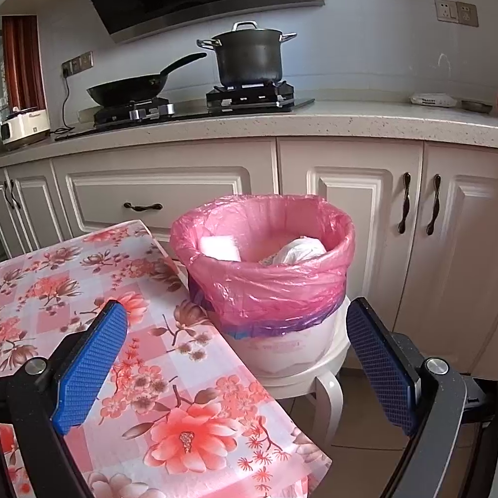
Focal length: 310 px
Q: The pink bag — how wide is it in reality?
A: 198 mm
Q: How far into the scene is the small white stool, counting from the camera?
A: 441 mm
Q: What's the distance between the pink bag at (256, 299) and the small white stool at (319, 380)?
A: 229 mm
